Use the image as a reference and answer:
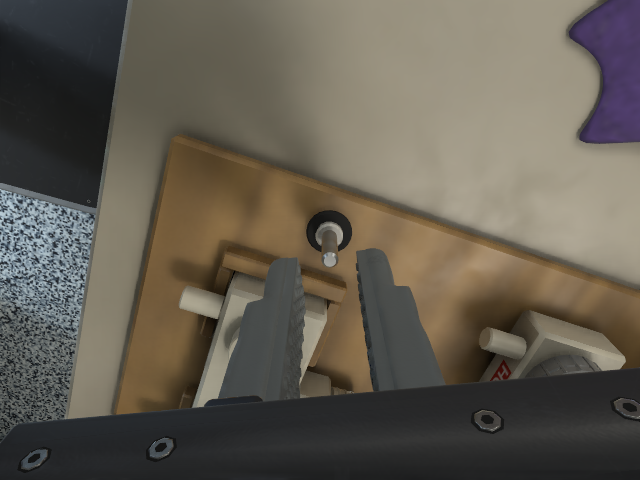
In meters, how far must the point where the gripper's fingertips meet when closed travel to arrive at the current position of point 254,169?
0.061

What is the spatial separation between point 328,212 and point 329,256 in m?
0.030

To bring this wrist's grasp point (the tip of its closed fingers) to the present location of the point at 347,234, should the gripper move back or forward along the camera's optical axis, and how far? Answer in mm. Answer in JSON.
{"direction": "forward", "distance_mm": 36}

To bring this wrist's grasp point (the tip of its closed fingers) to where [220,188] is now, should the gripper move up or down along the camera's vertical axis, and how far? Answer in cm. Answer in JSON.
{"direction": "up", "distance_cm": 3.7}

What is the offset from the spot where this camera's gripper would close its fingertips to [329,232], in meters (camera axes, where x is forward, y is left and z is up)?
(0.028, 0.000, 0.017)

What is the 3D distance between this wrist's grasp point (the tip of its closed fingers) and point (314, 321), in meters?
0.040

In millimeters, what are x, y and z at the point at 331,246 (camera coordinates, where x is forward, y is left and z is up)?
(178, -5, -3)

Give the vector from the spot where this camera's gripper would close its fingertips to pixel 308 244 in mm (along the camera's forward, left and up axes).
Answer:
(41, 9, 12)

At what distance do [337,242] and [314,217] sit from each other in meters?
0.015

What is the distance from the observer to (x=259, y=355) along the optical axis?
0.352ft

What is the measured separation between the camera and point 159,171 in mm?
200

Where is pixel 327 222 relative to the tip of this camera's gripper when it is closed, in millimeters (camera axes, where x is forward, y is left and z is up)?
(32, 0, 22)

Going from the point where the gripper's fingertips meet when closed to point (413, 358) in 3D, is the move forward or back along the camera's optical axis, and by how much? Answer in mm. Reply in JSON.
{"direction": "back", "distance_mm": 64}

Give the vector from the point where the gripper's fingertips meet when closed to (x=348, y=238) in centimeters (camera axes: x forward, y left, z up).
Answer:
(3.7, -0.9, 1.4)

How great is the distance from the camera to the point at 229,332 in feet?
0.651

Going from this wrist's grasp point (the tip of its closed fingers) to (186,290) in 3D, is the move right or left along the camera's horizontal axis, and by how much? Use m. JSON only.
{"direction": "left", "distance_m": 0.063}

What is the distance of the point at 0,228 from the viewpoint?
114.7 cm

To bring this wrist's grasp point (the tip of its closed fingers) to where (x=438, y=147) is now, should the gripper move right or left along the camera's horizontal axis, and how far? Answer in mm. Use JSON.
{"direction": "right", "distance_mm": 49}

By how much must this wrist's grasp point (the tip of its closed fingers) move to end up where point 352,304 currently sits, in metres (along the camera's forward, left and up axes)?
(0.054, -0.012, -0.018)
